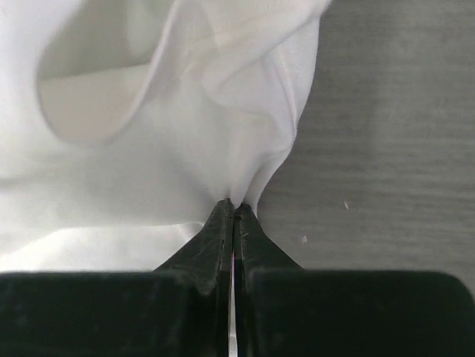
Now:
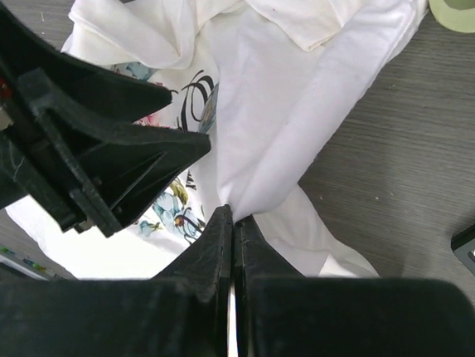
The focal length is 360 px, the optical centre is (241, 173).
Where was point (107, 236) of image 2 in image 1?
moved
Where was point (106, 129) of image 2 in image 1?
moved
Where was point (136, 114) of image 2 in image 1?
out of view
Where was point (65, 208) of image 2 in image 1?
moved
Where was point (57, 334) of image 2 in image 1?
on the gripper
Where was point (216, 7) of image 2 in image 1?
out of view
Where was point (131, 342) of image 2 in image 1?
on the gripper
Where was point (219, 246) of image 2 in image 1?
on the gripper
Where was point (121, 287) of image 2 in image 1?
on the gripper
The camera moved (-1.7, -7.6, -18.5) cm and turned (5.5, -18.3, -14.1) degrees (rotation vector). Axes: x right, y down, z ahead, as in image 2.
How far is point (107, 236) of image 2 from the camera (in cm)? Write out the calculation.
In image 1: it moved, so can't triangulate
Depth: about 19.9 cm
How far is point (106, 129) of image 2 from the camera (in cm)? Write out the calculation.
In image 1: it moved, so can't triangulate
Depth: about 16.4 cm
